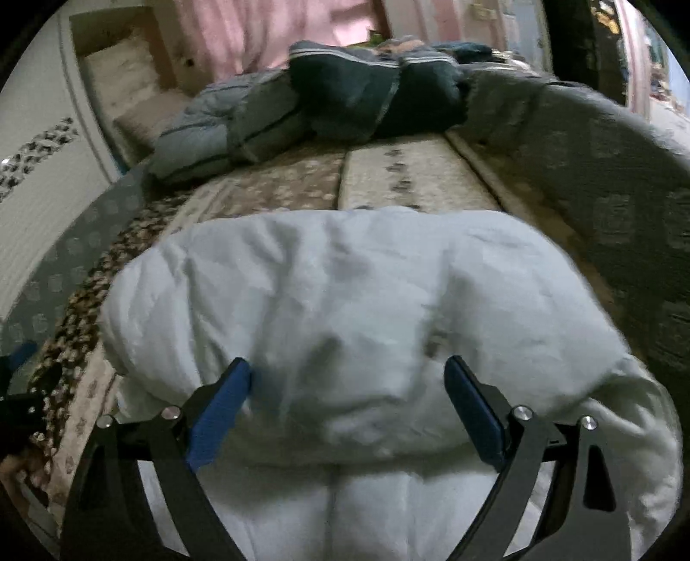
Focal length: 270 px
lens-to-pale grey-white padded jacket at 345,310 distance (millimetres)	133
lens-to-point 335,359 distance (millimetres)	120
more distant of point 444,413 / point 330,63	point 330,63
